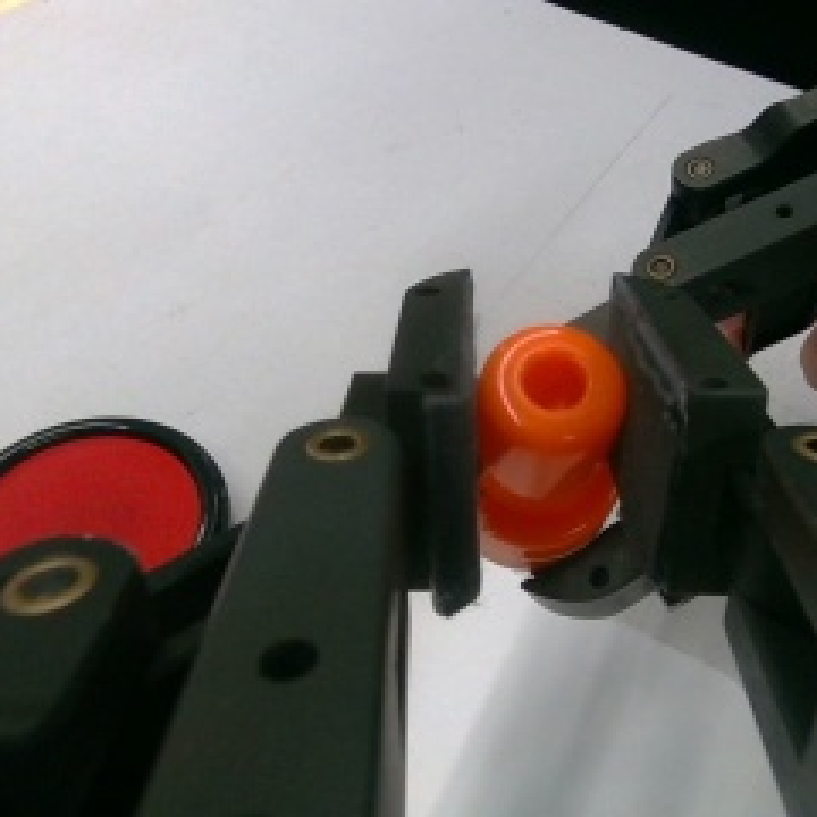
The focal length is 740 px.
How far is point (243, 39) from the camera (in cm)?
37.2
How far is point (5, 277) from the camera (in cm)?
24.8
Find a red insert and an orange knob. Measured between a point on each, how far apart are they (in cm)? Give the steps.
Red insert: pixel (107, 485), depth ≈ 19.1 cm
Orange knob: pixel (553, 382), depth ≈ 10.3 cm
Difference in the image plane ≈ 11.1 cm
Depth difference = 19.1 - 10.3 = 8.8 cm
Distance = √(difference in the image plane² + depth difference²) = √(11.1² + 8.8²) = 14.2 cm
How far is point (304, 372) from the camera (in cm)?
24.0
